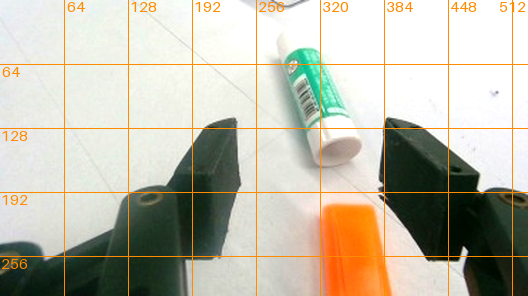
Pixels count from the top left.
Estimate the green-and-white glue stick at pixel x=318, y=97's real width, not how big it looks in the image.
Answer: 23 mm.
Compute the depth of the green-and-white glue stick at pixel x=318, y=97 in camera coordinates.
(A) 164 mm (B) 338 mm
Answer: (A) 164 mm
